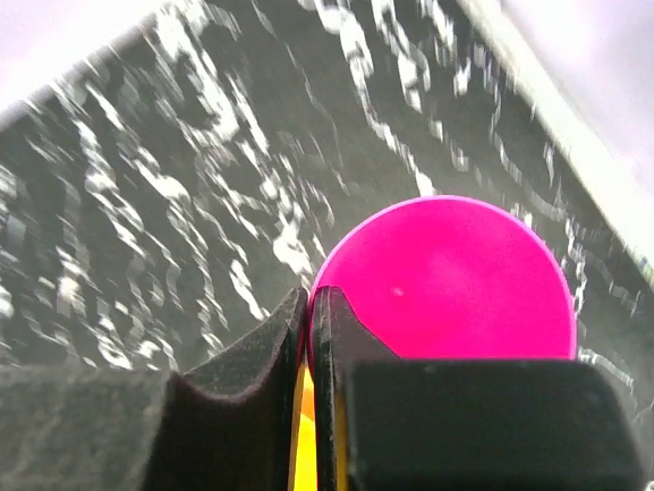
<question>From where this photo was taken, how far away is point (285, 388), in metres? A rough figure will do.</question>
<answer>0.09</answer>
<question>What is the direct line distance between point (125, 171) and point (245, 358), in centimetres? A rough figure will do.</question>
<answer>41</answer>
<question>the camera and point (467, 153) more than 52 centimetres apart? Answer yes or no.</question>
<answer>No.</answer>
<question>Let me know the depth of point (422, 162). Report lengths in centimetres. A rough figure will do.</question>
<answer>37</answer>
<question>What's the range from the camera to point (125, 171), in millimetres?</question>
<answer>441</answer>
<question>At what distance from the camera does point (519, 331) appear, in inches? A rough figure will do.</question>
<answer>6</answer>
